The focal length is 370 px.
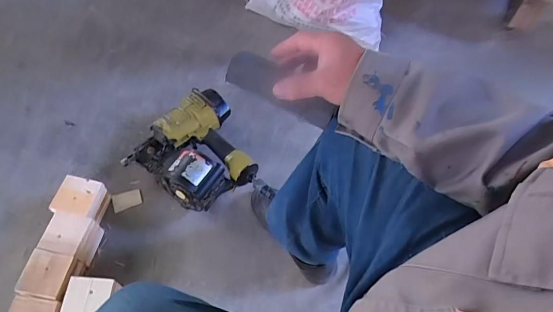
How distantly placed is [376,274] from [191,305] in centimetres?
21.2

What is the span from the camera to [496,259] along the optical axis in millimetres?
260

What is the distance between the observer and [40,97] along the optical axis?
103.1 centimetres

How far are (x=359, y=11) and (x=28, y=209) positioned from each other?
1037mm

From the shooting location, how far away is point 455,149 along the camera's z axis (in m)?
0.381

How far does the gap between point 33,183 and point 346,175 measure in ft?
2.668

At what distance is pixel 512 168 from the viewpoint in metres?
0.367

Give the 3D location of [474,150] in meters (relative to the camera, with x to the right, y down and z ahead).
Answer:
(0.194, -0.004, 0.379)

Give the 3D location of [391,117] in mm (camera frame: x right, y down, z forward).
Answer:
(122, -40, 405)

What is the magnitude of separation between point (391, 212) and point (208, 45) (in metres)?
1.080

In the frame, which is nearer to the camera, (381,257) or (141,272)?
(381,257)

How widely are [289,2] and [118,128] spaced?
2.033 ft

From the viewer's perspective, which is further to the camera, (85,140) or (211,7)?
(211,7)

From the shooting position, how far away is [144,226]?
0.874 meters

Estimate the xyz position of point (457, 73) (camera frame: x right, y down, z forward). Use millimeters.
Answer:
(615, -277, 1325)

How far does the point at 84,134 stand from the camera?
996mm

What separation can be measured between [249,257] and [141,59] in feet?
2.294

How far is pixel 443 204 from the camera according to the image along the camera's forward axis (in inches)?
16.88

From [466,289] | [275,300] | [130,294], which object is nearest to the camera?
[466,289]

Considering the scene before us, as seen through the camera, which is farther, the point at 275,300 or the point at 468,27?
the point at 468,27

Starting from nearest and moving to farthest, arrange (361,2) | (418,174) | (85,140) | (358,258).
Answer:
1. (418,174)
2. (358,258)
3. (85,140)
4. (361,2)

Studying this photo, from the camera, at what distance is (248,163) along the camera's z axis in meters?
0.873

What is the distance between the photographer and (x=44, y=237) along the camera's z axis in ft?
2.498
